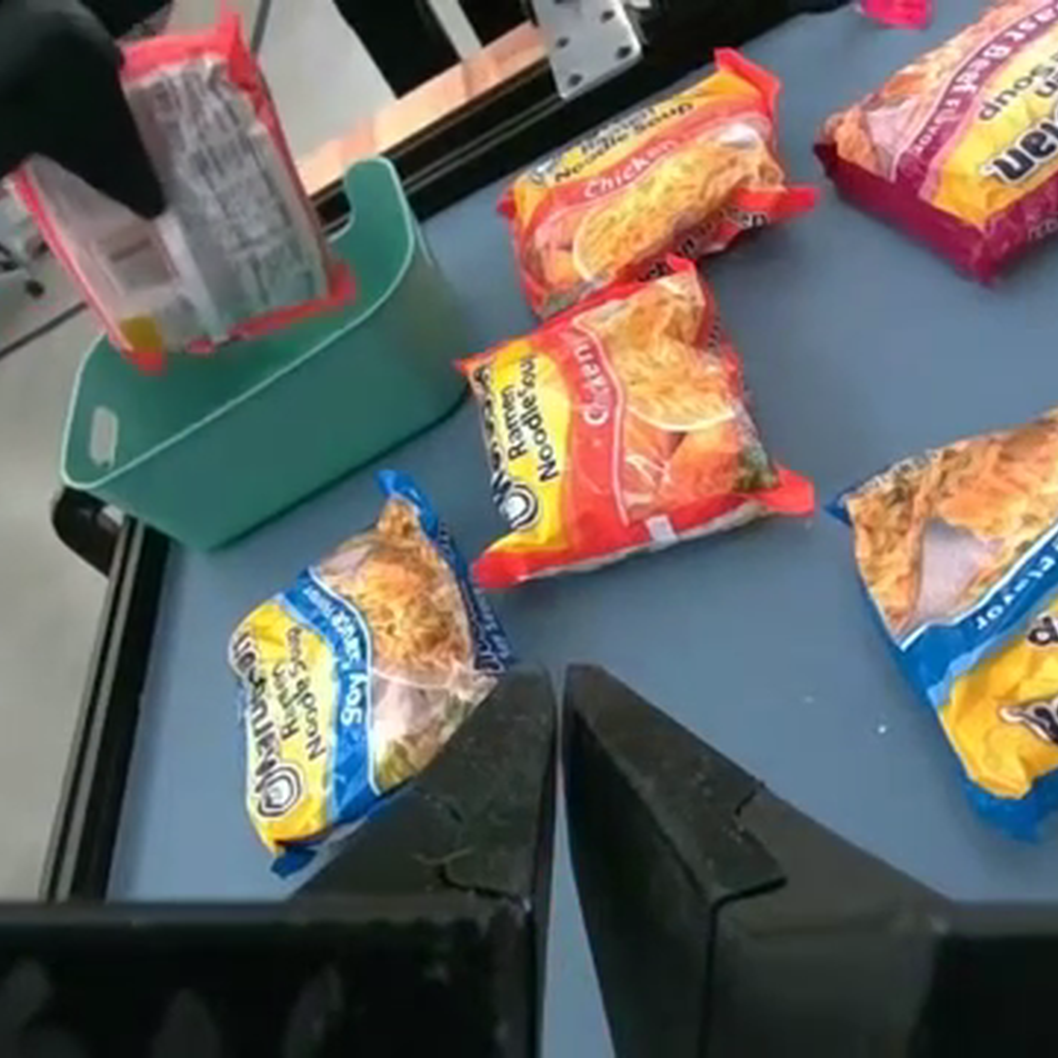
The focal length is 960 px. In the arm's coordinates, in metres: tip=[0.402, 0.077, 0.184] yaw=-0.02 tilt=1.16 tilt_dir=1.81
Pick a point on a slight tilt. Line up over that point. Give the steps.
Slight tilt: at (183, 192)
Going straight down, the gripper lands: below the picture
Gap right in the picture: about -0.158 m
Gap up in the picture: about 0.305 m
Picture right, in the arm's axes = (cos(yaw), sin(yaw)) = (cos(-0.02), sin(-0.02)) = (1.000, -0.020)
Picture up, in the arm's axes = (-sin(yaw), cos(yaw)) = (0.020, 1.000)
Move = gap right * picture right + gap up * picture up = -0.158 * (1.000, -0.020) + 0.305 * (0.020, 1.000) = (-0.152, 0.308) m
Target = tip + move = (0.402, 0.077) + (-0.152, 0.308) = (0.250, 0.385) m
Distance to move = sqrt((-0.152)^2 + 0.308^2) = 0.343 m
Lined up already (within 0.02 m)? 0.343 >= 0.02, so no
